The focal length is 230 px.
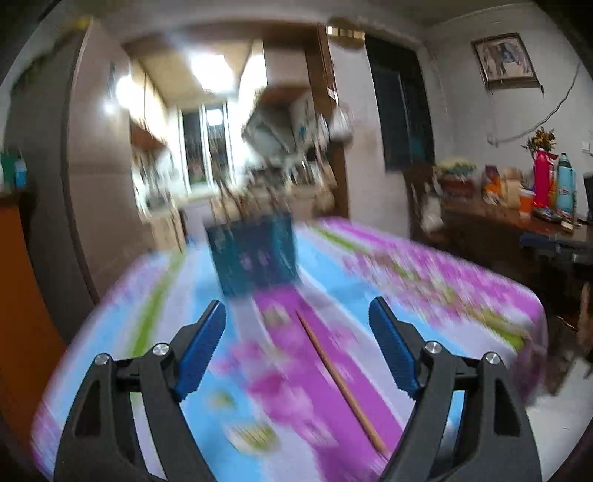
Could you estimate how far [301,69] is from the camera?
1420 mm

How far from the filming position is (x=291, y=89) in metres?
1.571

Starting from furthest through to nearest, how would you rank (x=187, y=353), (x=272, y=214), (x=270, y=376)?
(x=272, y=214)
(x=270, y=376)
(x=187, y=353)

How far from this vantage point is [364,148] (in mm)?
1465

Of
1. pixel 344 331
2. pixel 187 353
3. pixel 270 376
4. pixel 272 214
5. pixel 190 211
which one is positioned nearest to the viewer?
pixel 187 353

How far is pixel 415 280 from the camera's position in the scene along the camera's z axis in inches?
14.16

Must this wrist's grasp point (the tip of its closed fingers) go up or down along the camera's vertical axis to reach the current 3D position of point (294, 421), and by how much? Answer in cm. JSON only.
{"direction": "down", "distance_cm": 11.9}

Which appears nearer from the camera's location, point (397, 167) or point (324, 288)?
point (324, 288)

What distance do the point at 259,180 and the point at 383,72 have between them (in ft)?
5.206

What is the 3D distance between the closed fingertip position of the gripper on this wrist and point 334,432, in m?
0.125

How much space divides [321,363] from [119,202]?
1056mm

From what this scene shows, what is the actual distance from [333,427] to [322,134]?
5.200 ft

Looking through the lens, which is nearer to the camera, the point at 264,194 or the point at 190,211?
the point at 264,194

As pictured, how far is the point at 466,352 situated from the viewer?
0.596 feet

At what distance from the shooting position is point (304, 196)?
5.557 ft

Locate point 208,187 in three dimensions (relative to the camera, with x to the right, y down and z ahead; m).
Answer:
(-1.363, -0.892, 3.255)

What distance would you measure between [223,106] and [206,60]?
1.343m

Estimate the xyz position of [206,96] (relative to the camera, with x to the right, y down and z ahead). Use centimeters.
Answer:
(-135.8, -223.9, 269.9)

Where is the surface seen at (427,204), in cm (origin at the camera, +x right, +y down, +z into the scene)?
(105.2, -33.6, 160.9)

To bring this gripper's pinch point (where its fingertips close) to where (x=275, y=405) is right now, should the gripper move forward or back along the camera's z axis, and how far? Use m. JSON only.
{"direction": "forward", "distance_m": 0.045}

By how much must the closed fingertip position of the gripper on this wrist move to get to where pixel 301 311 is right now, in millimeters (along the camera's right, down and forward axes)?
(7, 62, 197)

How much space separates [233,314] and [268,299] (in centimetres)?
6.6

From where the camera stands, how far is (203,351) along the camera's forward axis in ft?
0.265

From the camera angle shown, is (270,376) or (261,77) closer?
(270,376)

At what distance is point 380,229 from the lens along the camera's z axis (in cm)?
169.0

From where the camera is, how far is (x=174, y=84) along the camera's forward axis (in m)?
1.969

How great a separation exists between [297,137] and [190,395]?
2256 mm
